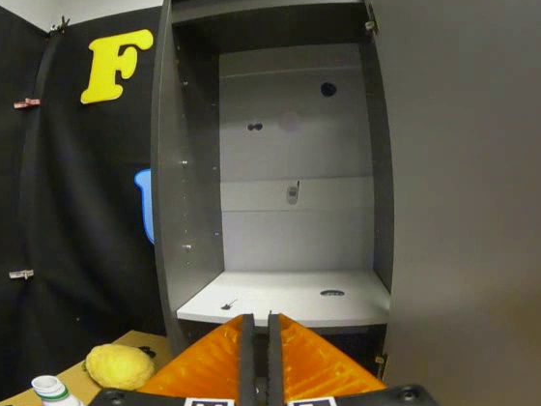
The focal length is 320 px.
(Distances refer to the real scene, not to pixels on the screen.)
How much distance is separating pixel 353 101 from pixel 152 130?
42.7 cm

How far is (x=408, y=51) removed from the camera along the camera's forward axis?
27.6cm

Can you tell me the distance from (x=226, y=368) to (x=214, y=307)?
0.373m

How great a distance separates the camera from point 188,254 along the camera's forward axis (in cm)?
49.2

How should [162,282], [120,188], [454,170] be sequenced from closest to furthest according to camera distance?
[454,170], [162,282], [120,188]

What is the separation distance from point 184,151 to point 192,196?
90 mm

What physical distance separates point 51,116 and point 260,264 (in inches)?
34.31

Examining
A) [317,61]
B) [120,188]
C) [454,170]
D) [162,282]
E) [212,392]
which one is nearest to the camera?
[212,392]

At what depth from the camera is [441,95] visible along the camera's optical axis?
23.1 centimetres

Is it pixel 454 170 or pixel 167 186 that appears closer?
pixel 454 170

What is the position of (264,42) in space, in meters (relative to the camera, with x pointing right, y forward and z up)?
(-0.011, 0.555, 0.372)

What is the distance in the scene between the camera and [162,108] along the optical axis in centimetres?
40.5

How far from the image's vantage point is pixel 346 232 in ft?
2.107

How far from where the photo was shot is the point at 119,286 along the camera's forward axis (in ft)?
2.766

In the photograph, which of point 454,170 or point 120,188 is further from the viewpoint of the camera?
point 120,188

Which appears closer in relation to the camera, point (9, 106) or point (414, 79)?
point (414, 79)

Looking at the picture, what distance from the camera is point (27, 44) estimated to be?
2.388ft

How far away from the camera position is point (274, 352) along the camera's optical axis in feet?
0.373

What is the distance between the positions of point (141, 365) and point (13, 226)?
0.665 metres

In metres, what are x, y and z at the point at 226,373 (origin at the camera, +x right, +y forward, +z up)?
(-0.016, 0.099, -0.073)

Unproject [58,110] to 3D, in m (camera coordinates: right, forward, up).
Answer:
(-0.716, 0.819, 0.335)

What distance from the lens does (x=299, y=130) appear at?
63.2cm

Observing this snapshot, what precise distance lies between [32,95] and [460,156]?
4.069 feet
